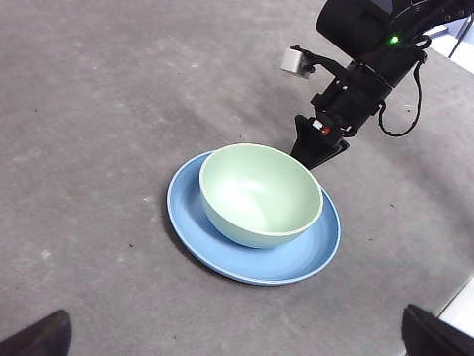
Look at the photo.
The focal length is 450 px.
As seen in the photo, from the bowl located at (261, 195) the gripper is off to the left.
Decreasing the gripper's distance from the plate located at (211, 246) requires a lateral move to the left.
